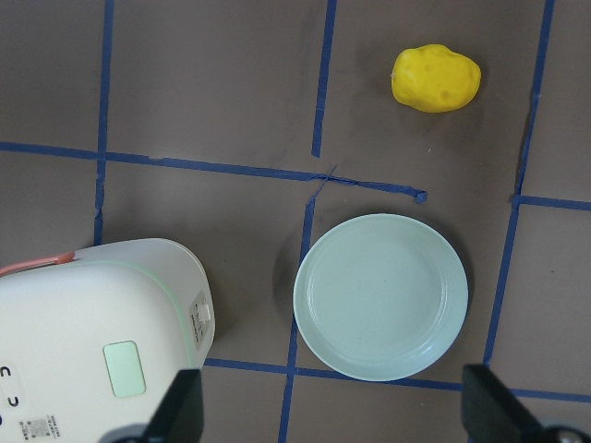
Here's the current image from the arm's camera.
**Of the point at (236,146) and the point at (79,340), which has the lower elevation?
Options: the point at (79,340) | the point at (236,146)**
the point at (236,146)

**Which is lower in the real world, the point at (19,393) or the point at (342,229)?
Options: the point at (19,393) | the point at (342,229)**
the point at (342,229)

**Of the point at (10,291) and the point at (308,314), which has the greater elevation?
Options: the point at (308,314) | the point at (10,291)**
the point at (10,291)

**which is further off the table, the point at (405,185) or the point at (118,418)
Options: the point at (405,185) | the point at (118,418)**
the point at (118,418)

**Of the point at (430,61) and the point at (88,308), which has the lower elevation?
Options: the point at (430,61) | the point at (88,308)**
the point at (430,61)

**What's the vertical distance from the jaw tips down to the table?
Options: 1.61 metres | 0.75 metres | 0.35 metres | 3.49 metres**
0.35 metres

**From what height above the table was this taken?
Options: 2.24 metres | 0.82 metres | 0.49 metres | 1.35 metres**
0.49 metres

